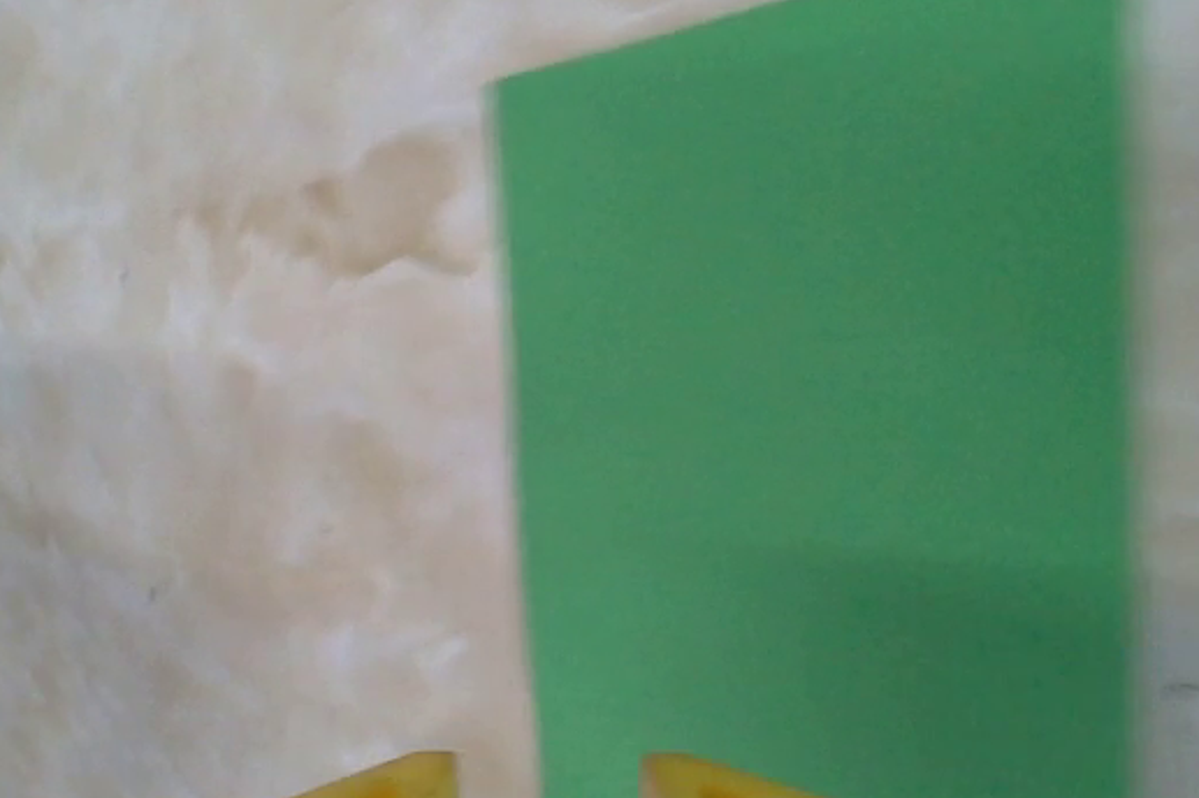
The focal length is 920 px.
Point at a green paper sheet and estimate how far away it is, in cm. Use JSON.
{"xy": [819, 223], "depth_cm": 13.7}
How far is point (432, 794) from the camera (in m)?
0.08
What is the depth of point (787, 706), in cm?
15.0
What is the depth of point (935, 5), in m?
0.12
